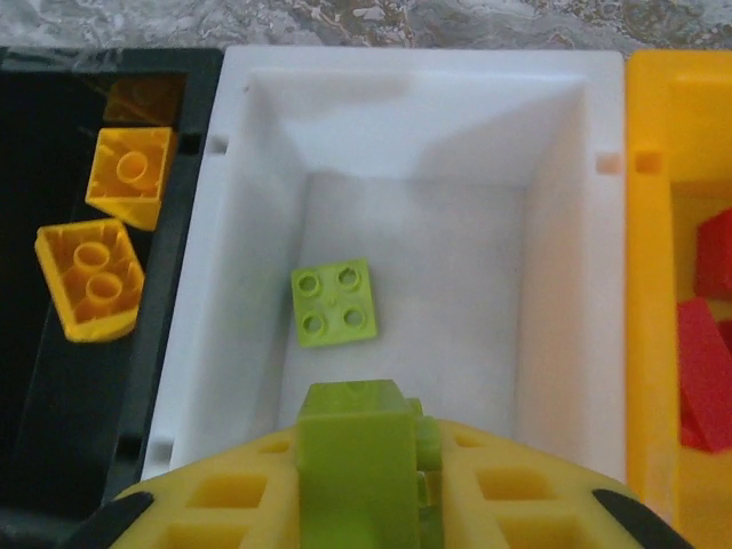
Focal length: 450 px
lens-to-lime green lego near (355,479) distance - 70 mm
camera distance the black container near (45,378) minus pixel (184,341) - 85 mm
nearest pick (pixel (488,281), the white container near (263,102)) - the white container near (263,102)
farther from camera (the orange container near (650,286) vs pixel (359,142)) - pixel (359,142)
